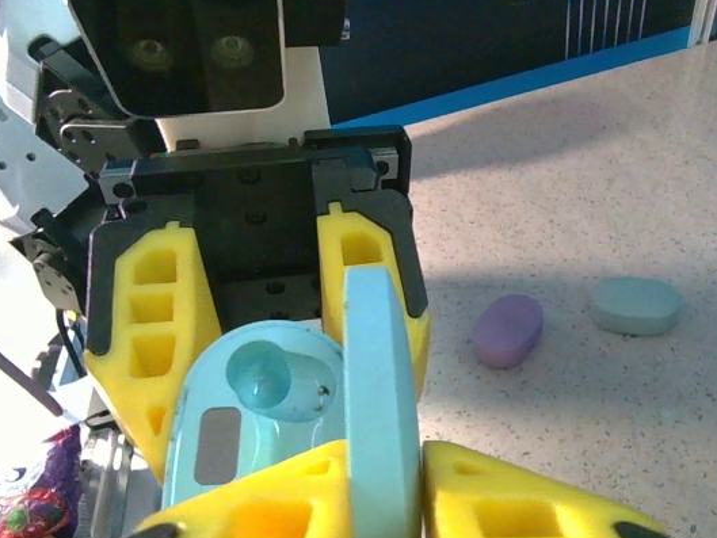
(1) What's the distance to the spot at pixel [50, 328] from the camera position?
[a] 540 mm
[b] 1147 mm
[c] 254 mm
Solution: a
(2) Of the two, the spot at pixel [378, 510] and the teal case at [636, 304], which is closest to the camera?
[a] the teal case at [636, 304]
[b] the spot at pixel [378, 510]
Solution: b
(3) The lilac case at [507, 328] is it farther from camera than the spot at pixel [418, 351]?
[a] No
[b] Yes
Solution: b
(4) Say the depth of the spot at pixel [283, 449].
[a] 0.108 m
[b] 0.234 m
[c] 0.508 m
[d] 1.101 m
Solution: a
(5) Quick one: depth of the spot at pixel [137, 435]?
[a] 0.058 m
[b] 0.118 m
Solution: b
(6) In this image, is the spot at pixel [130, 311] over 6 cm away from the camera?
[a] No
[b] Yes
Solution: b
